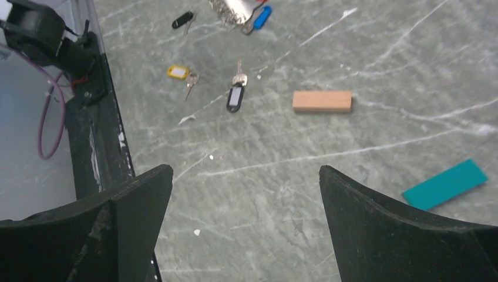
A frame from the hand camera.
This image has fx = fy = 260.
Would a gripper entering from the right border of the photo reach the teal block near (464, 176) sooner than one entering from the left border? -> Yes.
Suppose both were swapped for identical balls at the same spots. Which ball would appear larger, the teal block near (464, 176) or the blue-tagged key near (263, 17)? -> The teal block.
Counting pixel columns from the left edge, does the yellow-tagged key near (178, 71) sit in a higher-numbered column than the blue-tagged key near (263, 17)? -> No.
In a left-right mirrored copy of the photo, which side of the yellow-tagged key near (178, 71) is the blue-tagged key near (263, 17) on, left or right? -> Left.
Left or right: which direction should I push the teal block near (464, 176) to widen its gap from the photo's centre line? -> Right.
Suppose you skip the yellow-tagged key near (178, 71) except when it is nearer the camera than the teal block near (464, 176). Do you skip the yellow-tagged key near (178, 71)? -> Yes.
